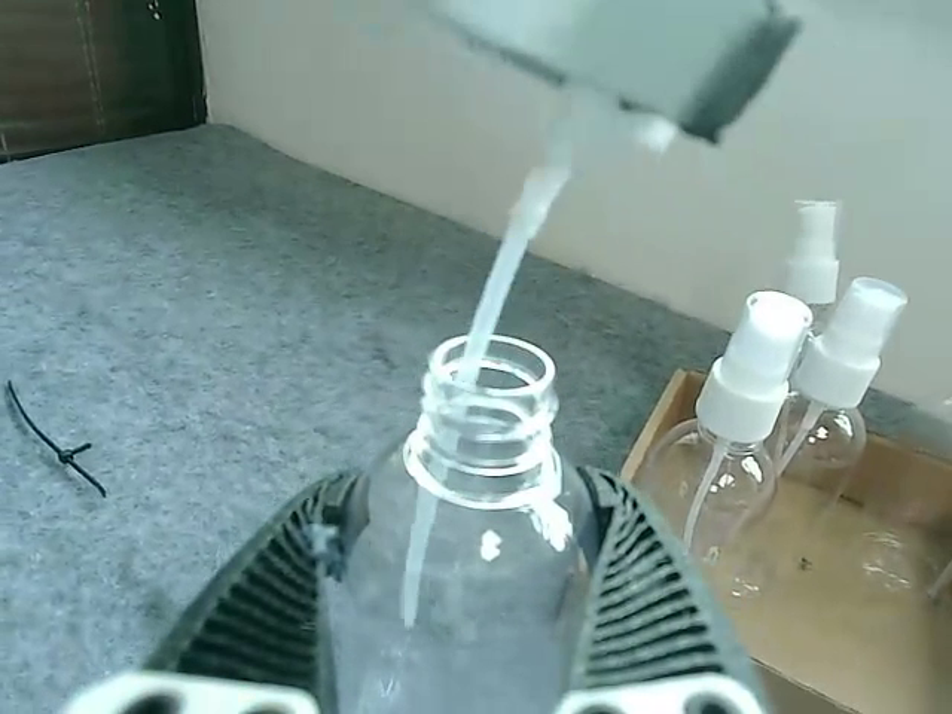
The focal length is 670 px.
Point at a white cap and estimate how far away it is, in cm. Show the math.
Position in the image: (745, 390)
Endpoints: (724, 438), (786, 295)
Span in pixels = √((786 - 724)² + (438 - 295)²) = 156 px
Actual span ≈ 4.5 cm
Distance from the camera = focal length · actual span / span in pixels = 670 · 4.5 / 156 = 19.3 cm
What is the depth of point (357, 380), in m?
0.382
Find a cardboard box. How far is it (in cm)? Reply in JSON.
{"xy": [841, 643], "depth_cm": 27.1}
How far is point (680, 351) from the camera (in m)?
0.444
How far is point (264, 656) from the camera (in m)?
0.082
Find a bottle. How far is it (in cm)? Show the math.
Position in the image: (457, 618)
Endpoints: (363, 525), (592, 525)
Span in pixels = 592 - 363 = 229 px
Actual span ≈ 3.6 cm
Distance from the camera = focal length · actual span / span in pixels = 670 · 3.6 / 229 = 10.5 cm
